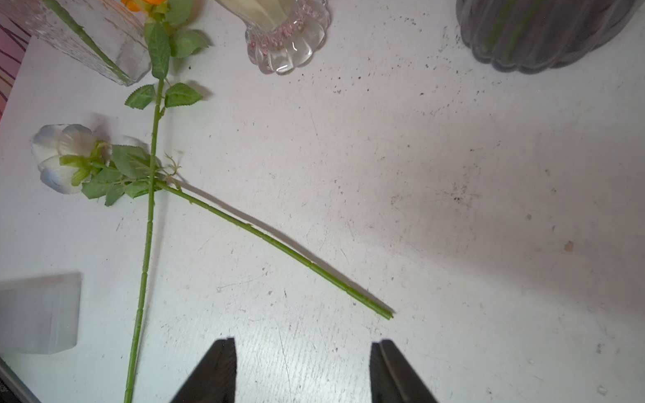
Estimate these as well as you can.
The camera sees the table seen at (483,208) at a depth of 20.7 cm.
Taking depth into account, the point at (49,398) and the table seen at (483,208) are 49.5 cm apart.
The camera is separated from the point at (213,121) by 30.1 cm.
